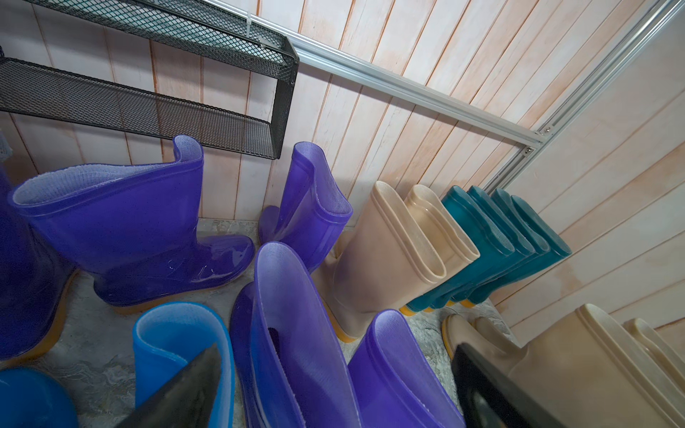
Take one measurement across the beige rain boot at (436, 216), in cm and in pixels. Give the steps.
Actual size ≈ 14.3 cm
Edge pixels: (421, 185), (462, 269)
Size in pixels = √((462 − 421)² + (269 − 185)²) = 93 px
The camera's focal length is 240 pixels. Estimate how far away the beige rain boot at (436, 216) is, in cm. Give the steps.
Depth = focal length × actual size / size in pixels = 240 × 14.3 / 93 = 36.9 cm
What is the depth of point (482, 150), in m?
0.669
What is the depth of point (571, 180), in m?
0.616
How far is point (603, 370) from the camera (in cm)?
33.4
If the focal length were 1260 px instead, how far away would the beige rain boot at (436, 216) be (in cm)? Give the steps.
Depth = focal length × actual size / size in pixels = 1260 × 14.3 / 93 = 193.7 cm
